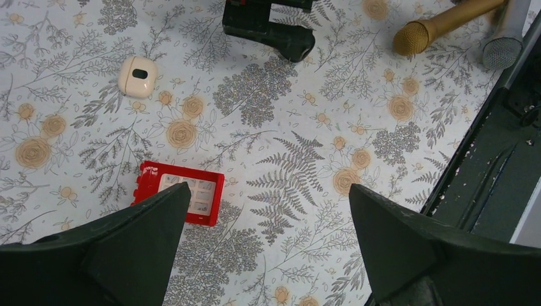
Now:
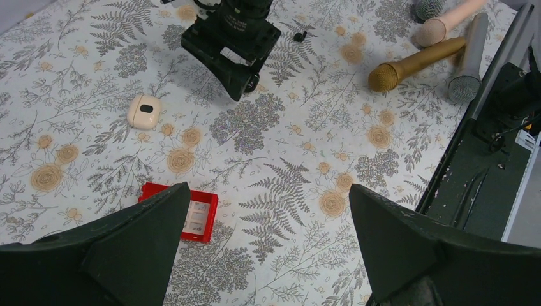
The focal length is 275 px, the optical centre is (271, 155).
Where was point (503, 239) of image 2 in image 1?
[522, 220]
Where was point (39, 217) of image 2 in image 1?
[30, 197]
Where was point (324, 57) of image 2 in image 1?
[343, 12]
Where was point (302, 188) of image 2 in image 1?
[315, 165]
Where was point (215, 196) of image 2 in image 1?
[221, 175]
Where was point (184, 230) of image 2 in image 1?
[189, 211]
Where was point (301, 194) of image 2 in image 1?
[314, 171]
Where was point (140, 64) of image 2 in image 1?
[128, 17]
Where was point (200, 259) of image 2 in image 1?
[207, 241]
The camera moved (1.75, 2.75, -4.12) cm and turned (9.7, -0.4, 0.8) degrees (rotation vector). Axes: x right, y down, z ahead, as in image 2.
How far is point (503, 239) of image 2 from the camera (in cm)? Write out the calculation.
Match in image 1: (522, 220)
Lens distortion: small
Corrected for the turn = (522, 220) rotated by (-9.7, 0.4, -0.8) degrees = (541, 268)
Parallax in x = 541 - 503 = 38 px
Pixels from centre = 541 - 271 = 270 px
Depth = (focal length · move right - pixels from centre · move ahead) / parallax = (275 · 1.75 - 270 · (-4.12)) / 38 = (481.25 - (-1112.4)) / 38 = 1593.65 / 38 = 41.9 cm
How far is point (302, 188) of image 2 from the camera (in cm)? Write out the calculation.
Match in image 1: (315, 165)
Lens distortion: small
Corrected for the turn = (315, 165) rotated by (-9.7, 0.4, -0.8) degrees = (318, 212)
Parallax in y = 212 - 188 = 24 px
Pixels from centre = 212 - 155 = 57 px
Depth = (focal length · move down - pixels from centre · move ahead) / parallax = (275 · 2.75 - 57 · (-4.12)) / 24 = (756.25 - (-234.84)) / 24 = 991.09 / 24 = 41.3 cm
